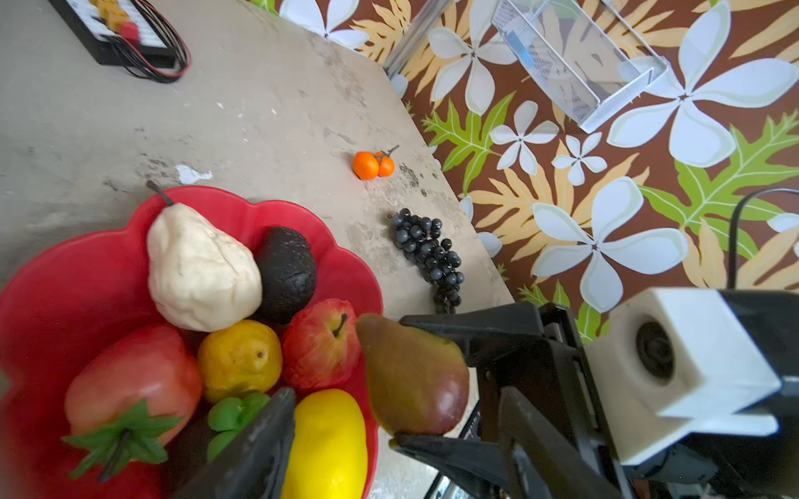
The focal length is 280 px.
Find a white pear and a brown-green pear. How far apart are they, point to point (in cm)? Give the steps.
White pear: pixel (194, 267), depth ≈ 18.4 cm
Brown-green pear: pixel (411, 371), depth ≈ 13.1 cm
Offset across the image ≈ 14.5 cm
Depth offset = 18.4 - 13.1 = 5.3 cm
Total distance = √(offset across the image² + depth offset²) = √(14.5² + 5.3²) = 15.4 cm
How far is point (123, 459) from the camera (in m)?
0.143
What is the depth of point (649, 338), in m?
0.099
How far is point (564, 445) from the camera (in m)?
0.069
